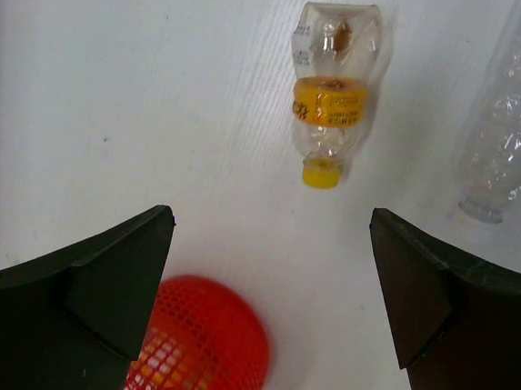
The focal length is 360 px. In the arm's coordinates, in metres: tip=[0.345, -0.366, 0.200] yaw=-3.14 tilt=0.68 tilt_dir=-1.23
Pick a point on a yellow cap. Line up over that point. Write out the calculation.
Yellow cap: pixel (322, 172)
Where the gripper would land: (325, 152)
Error right in the image ≈ -0.003 m
Error up in the image ≈ -0.018 m
Image right, in the arm's axes = (cos(yaw), sin(yaw)) = (cos(-3.14), sin(-3.14)) = (-1.000, -0.002)
Image up, in the arm's axes = (-sin(yaw), cos(yaw)) = (0.002, -1.000)
Move = error right * image right + error up * image up = -0.003 * (-1.000, -0.002) + (-0.018) * (0.002, -1.000) = (0.003, 0.018) m
Goal = tip + move = (0.345, -0.366) + (0.003, 0.018) = (0.348, -0.348) m
Distance to move = sqrt(0.003^2 + 0.018^2) = 0.018 m
Lined up to begin with (within 0.02 m)? 0.018 < 0.02, so yes
